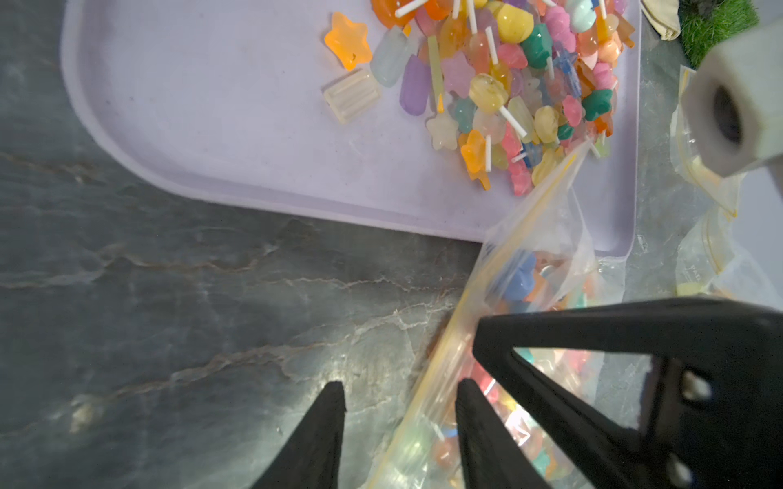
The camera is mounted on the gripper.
1. What move in the gripper's own frame would carry the fingertips to the lilac tray @ (197, 80)?
left 7.0 cm, then up 9.2 cm, then forward 4.9 cm
